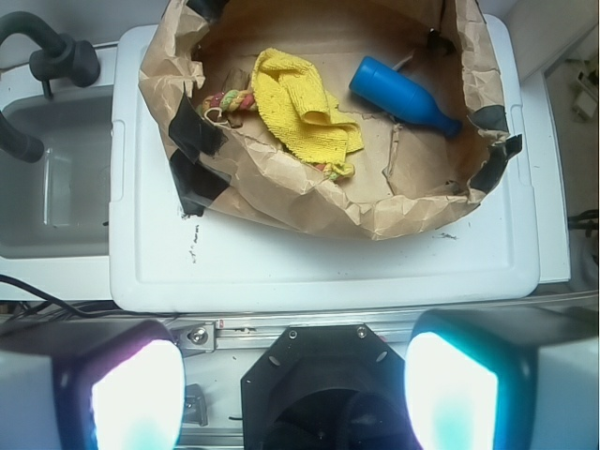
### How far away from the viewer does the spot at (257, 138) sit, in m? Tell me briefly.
It's roughly 0.290 m from the lens.

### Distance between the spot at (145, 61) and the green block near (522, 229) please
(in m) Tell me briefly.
I don't see the green block anywhere in the frame.

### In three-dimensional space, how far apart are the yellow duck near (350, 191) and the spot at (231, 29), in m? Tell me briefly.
I don't see any yellow duck in this image.

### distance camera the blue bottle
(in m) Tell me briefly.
Roughly 0.263 m from the viewpoint.

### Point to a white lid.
(319, 271)

